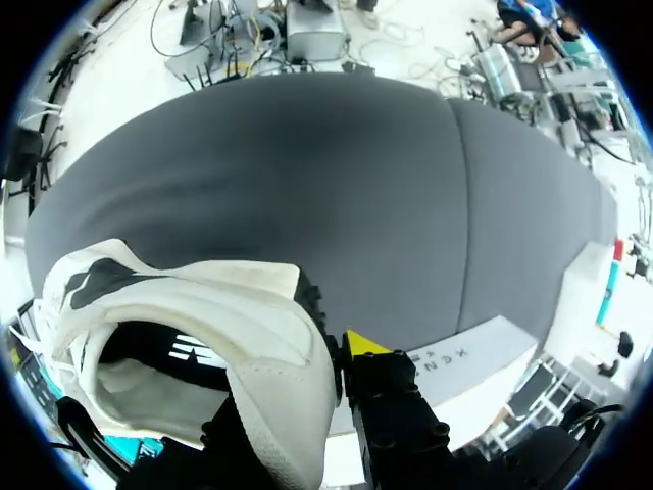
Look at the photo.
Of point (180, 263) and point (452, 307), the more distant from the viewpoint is point (452, 307).
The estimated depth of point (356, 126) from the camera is 19.8 centimeters.
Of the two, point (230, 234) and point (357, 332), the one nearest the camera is point (230, 234).
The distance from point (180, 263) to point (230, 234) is 7.4 centimeters.
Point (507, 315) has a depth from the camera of 29.6 centimeters.
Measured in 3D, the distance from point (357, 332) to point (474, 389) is 17.8 centimeters.
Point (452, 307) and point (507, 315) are 17.9 centimeters apart.
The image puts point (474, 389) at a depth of 18.1 centimeters.
